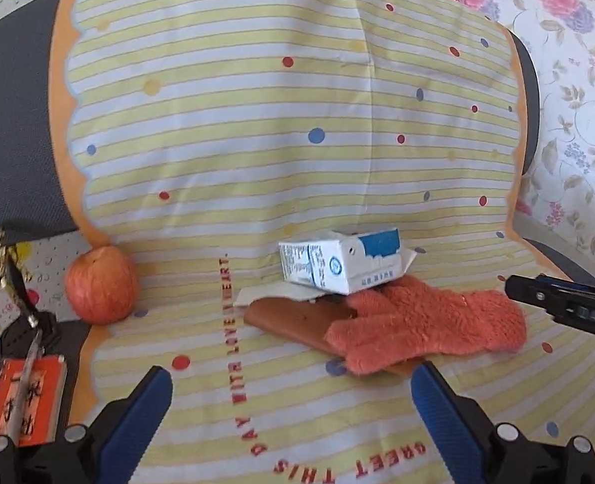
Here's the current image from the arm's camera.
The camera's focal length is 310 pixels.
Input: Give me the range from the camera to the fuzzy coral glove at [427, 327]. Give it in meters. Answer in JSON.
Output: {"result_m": 0.21}
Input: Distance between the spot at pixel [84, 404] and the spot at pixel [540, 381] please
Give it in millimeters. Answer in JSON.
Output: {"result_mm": 377}
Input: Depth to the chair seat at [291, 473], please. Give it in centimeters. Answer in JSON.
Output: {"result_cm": 14}
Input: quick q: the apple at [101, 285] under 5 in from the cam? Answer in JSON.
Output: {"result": false}
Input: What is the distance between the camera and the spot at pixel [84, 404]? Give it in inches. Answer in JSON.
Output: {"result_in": 7}
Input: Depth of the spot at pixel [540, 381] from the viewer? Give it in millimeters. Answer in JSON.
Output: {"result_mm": 185}
